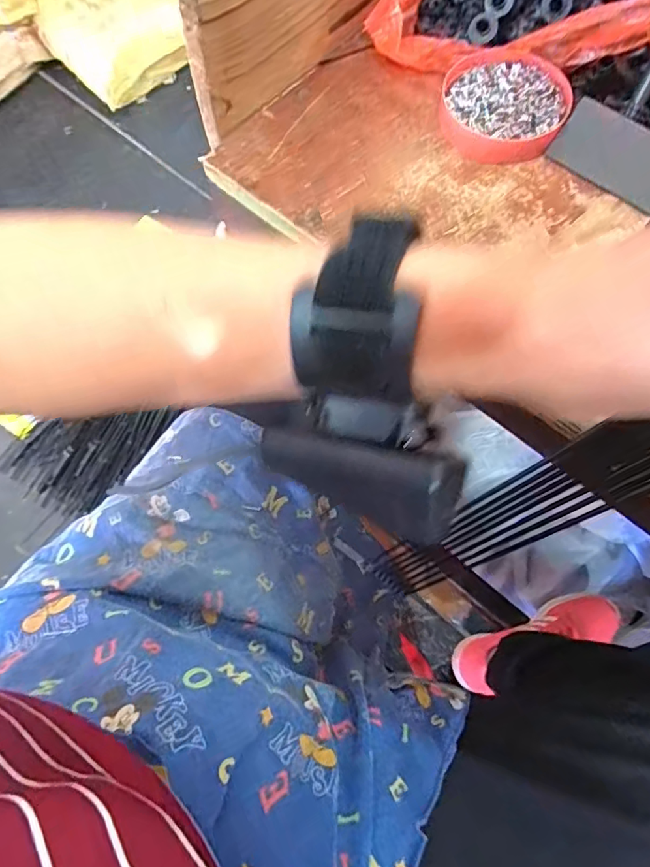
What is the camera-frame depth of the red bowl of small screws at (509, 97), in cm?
33.7
